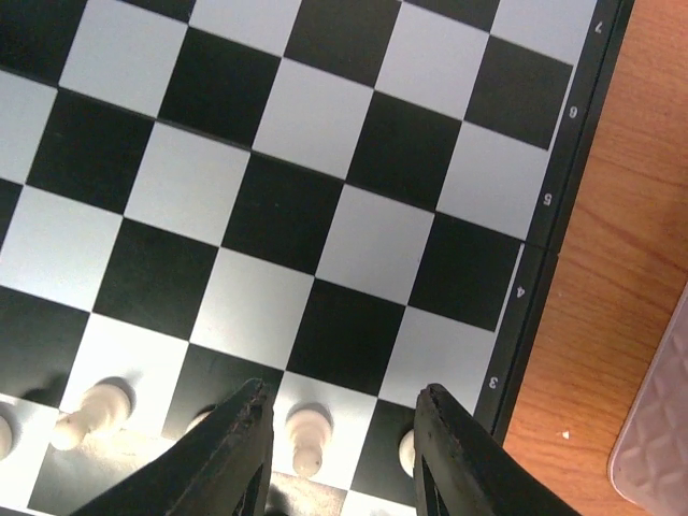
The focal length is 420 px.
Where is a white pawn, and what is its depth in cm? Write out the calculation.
Location: (103, 411)
Endpoints: (65, 449), (122, 390)
Apparent span = √((122 - 65)² + (449 - 390)²) = 82 px
Actual span ≈ 2.3 cm
Depth = focal length · actual span / apparent span = 420 · 2.3 / 82 = 11.8 cm
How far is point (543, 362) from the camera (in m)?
0.159
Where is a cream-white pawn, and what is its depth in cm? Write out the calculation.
Location: (404, 448)
Endpoints: (406, 433), (406, 473)
Apparent span = 473 - 433 = 40 px
Actual span ≈ 1.3 cm
Depth = focal length · actual span / apparent span = 420 · 1.3 / 40 = 13.7 cm
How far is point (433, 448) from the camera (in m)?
0.080
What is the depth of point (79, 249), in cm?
13.0
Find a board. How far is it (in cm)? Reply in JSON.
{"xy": [306, 196], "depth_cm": 13.6}
